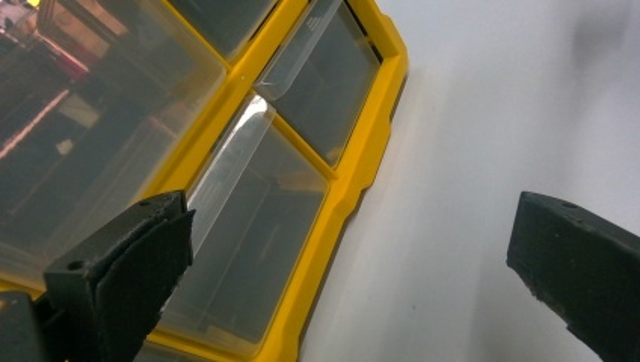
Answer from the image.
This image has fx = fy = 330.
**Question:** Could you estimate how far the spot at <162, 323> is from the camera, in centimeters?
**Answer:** 13.6 cm.

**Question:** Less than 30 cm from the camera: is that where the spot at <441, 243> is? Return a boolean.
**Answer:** True

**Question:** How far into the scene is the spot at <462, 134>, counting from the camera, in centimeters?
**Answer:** 21.0 cm.

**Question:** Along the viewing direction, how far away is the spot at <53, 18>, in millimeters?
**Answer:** 115 mm.

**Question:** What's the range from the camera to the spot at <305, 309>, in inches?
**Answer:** 7.3 in.

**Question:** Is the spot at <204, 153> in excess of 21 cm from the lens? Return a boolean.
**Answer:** False

